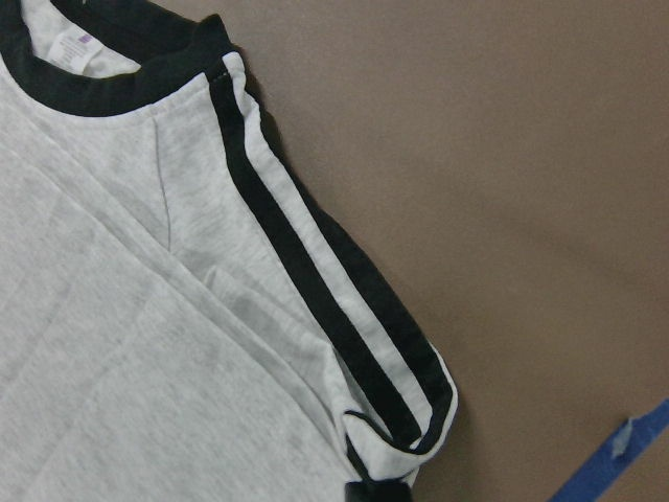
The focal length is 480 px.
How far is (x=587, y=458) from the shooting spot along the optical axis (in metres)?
0.162

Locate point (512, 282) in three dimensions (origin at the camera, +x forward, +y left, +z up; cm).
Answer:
(17.5, -6.4, -1.2)

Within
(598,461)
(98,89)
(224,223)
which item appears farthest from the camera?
(98,89)

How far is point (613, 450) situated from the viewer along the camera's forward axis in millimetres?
160

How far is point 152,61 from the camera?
0.753 ft

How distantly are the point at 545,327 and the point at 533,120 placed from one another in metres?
0.077

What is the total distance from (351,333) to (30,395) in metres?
0.158

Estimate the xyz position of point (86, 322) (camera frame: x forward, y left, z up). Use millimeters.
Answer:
(222, 115, -34)

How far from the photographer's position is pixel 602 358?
16.4 centimetres

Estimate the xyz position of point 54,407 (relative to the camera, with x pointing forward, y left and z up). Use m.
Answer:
(0.221, 0.129, -0.072)

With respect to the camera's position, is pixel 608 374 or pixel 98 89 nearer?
pixel 608 374

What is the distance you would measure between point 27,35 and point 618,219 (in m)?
0.295

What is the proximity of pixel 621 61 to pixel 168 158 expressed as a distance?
0.617 feet

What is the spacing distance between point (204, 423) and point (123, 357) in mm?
49

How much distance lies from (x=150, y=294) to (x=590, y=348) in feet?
0.582

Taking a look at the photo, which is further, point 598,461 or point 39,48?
point 39,48

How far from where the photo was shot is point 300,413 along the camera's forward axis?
18.9 cm

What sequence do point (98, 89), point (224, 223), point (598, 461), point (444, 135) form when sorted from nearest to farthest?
point (598, 461) → point (444, 135) → point (224, 223) → point (98, 89)

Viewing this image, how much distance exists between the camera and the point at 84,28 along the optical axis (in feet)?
0.805

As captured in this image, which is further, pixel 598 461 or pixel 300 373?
pixel 300 373

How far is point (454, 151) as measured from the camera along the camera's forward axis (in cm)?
18.7

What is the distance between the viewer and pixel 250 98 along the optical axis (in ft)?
0.701

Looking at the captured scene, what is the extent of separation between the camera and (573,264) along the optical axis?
0.560ft
